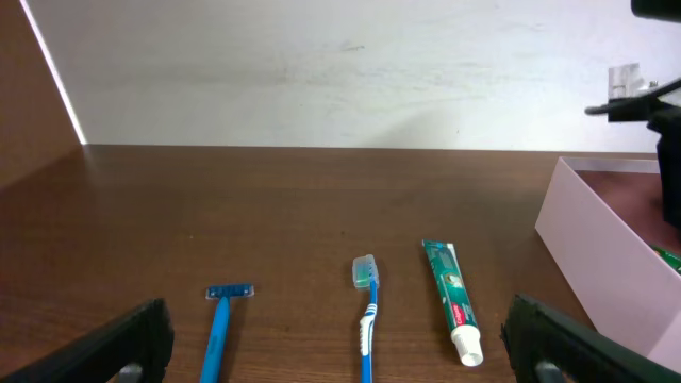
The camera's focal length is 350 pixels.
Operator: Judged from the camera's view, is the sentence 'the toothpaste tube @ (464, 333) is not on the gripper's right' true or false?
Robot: false
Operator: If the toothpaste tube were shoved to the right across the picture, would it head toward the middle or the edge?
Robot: the edge
